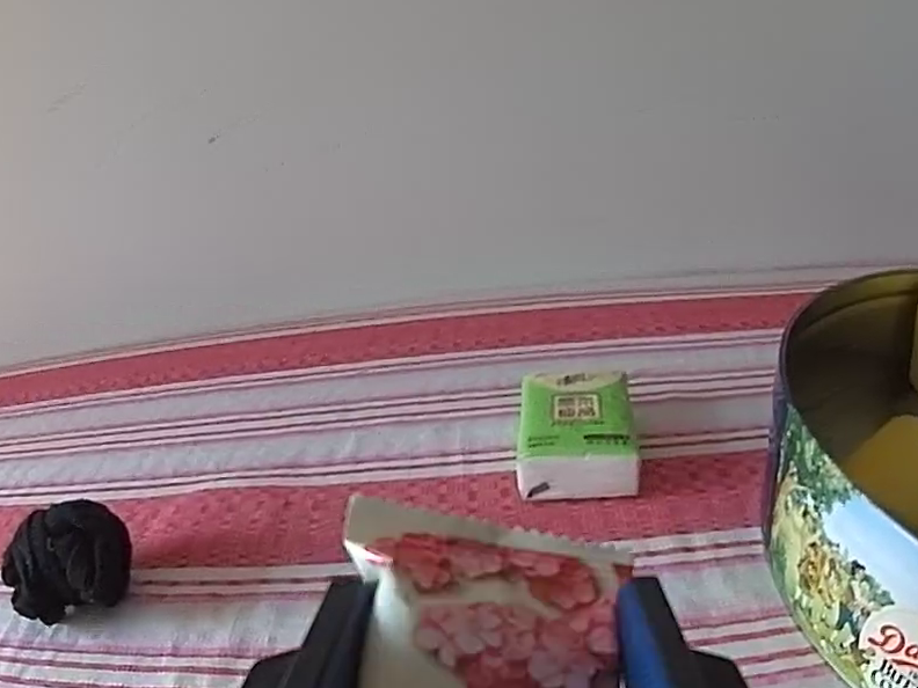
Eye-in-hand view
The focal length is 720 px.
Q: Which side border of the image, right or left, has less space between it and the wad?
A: left
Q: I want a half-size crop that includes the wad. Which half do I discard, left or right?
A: right
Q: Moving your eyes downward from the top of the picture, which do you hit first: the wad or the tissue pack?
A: the tissue pack
